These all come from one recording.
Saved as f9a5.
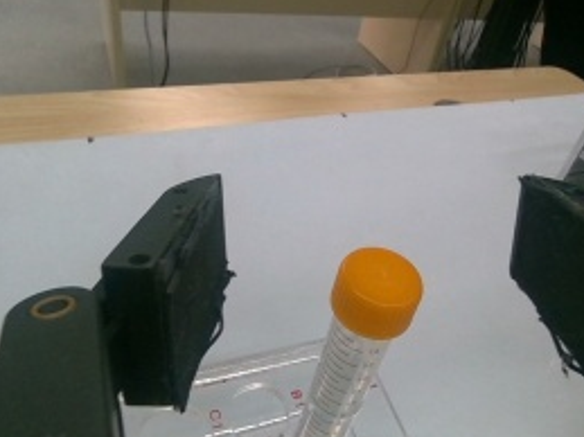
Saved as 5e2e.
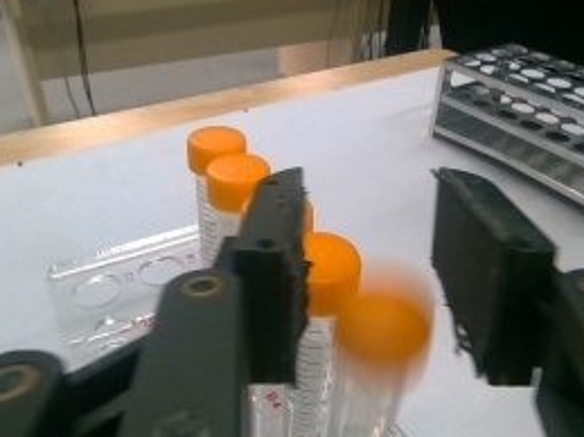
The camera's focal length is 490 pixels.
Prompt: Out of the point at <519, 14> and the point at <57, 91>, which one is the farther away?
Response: The point at <57, 91>

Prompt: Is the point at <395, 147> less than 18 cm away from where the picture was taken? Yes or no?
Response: No

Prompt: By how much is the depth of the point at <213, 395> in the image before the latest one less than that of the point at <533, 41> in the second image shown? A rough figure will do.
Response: 101 cm

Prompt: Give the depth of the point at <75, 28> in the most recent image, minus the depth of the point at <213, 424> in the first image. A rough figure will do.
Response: 120 cm

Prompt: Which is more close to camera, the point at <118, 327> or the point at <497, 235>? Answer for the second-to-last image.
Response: The point at <118, 327>

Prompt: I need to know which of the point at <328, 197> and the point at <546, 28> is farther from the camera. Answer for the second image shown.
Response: The point at <546, 28>

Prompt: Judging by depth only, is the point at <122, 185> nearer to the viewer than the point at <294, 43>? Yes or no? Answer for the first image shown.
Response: Yes

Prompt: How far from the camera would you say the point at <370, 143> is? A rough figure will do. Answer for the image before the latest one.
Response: 39 cm

